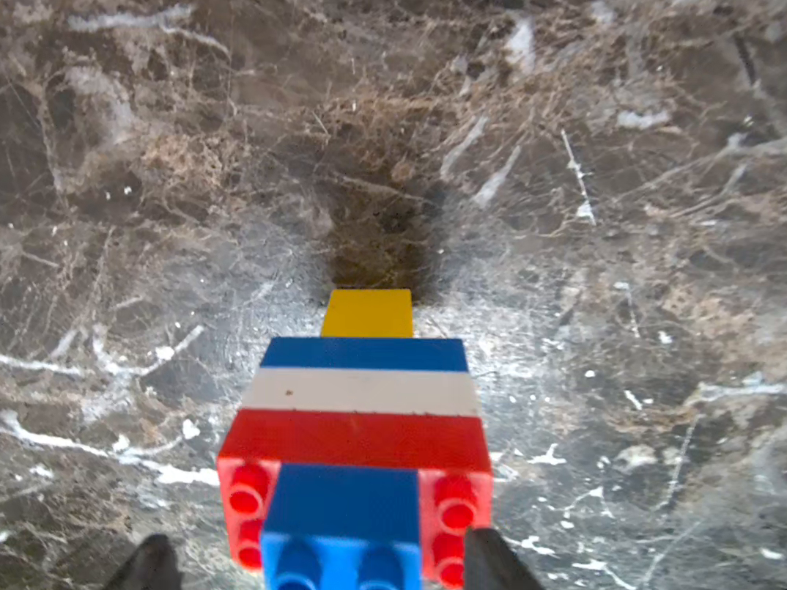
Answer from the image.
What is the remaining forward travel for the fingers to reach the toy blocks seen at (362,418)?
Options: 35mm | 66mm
35mm

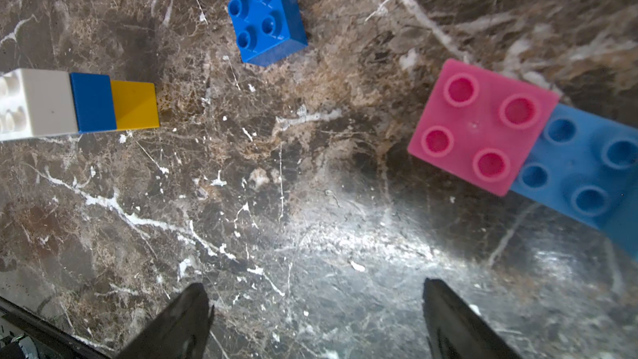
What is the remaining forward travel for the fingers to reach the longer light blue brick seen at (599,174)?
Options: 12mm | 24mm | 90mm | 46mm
12mm

